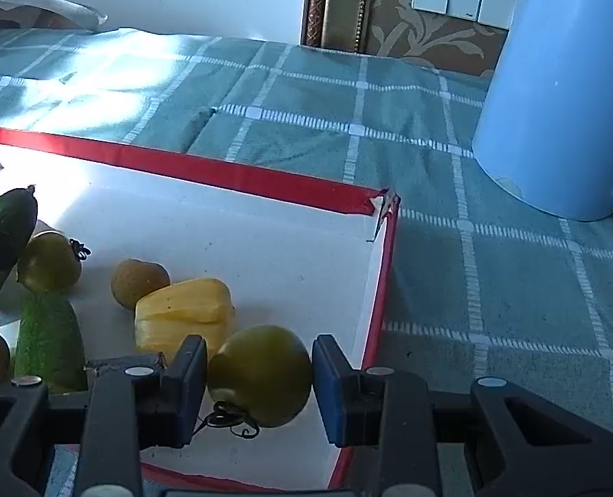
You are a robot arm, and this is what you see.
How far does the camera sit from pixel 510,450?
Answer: 67mm
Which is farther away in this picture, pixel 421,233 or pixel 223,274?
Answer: pixel 421,233
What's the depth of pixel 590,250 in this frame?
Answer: 353mm
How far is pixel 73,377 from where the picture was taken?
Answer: 198mm
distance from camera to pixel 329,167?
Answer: 386mm
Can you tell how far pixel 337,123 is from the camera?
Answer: 440mm
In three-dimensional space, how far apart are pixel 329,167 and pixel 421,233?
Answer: 90mm
